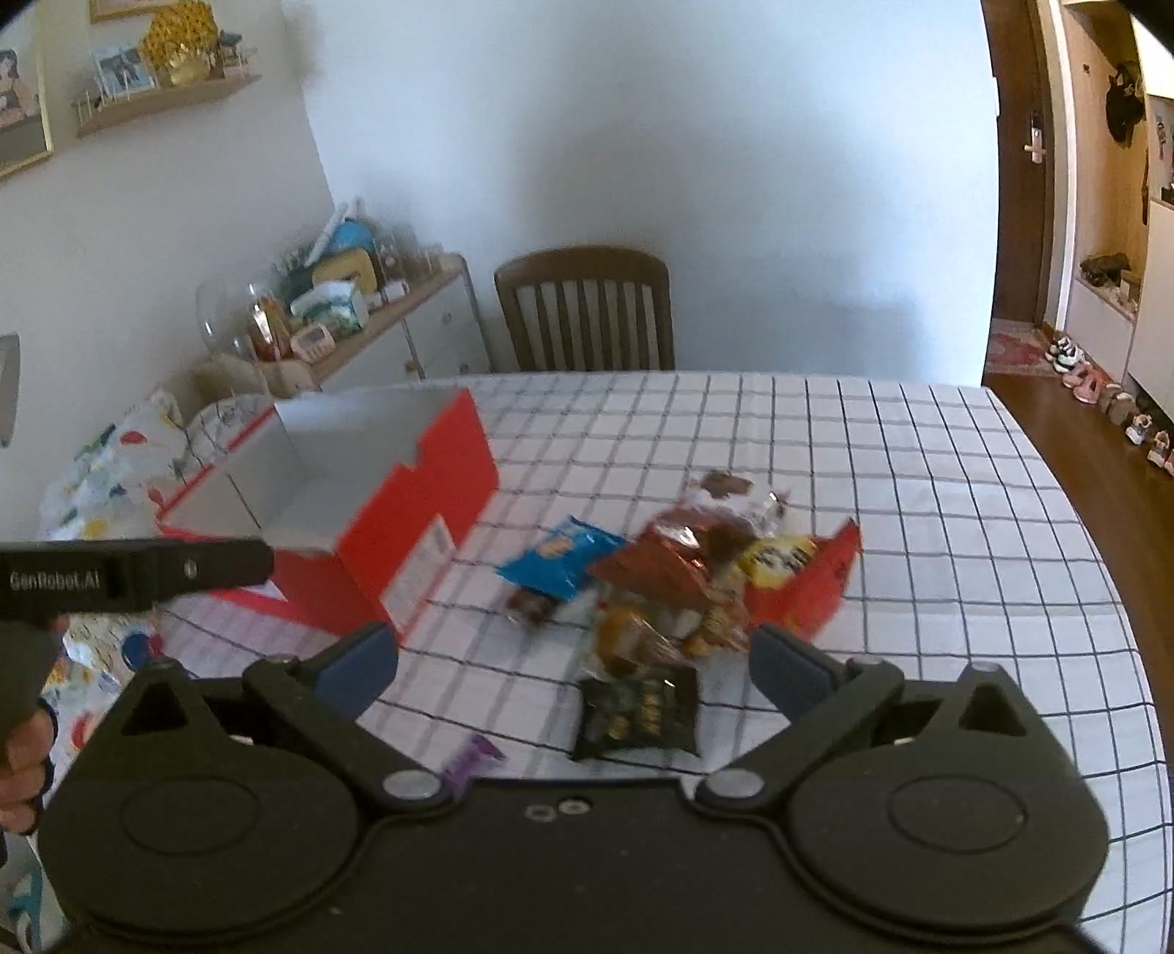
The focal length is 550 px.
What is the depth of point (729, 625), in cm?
30.8
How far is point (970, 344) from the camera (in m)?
1.00
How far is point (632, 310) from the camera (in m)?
1.15
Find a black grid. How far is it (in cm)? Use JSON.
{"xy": [980, 561], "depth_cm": 32.7}
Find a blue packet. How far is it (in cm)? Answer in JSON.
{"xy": [552, 568], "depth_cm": 36.5}
